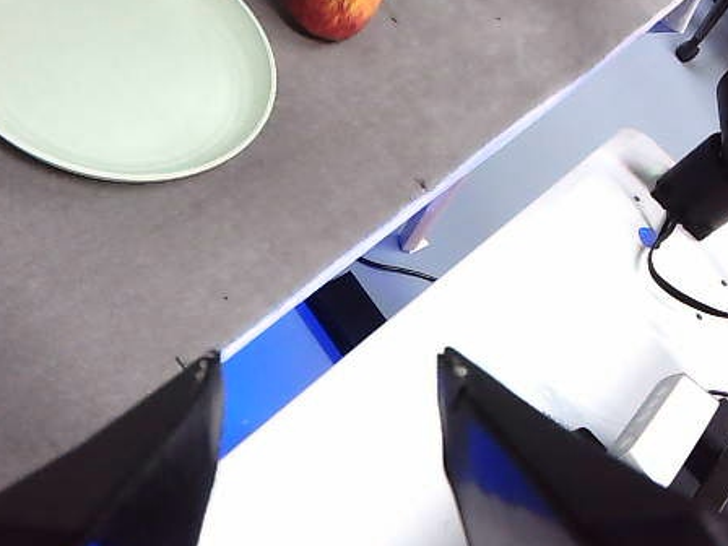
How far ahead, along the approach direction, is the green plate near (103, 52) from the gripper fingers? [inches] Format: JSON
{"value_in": 14.3}
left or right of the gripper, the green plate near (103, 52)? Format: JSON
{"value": "left"}
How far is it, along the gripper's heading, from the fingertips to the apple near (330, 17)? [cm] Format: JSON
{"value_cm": 44.0}
